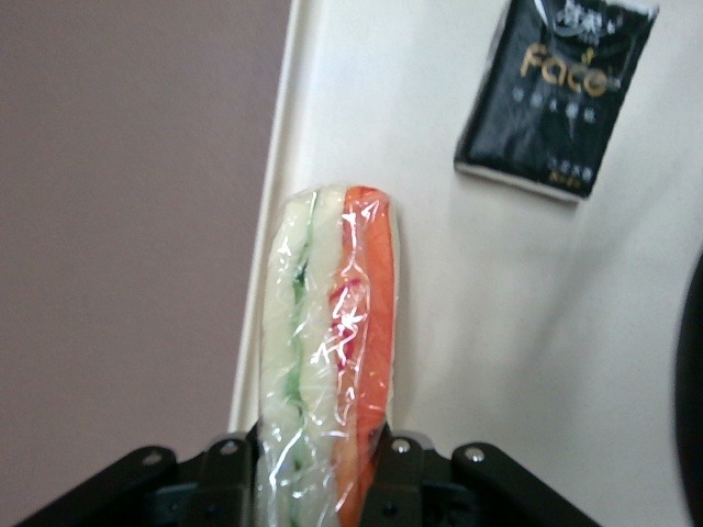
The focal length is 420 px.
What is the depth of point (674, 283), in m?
0.186
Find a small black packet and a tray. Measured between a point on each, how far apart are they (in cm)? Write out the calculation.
Small black packet: at (565, 55), depth: about 15.2 cm
Tray: at (540, 302), depth: about 19.2 cm
Gap in the image plane: about 9.4 cm
Depth gap = 19.2 - 15.2 = 4.0 cm
Straight-line distance = sqrt(gap in the image plane^2 + depth gap^2) = sqrt(9.4^2 + 4.0^2) = 10.2 cm
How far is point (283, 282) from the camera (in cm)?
14.6
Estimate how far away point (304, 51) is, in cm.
18.8
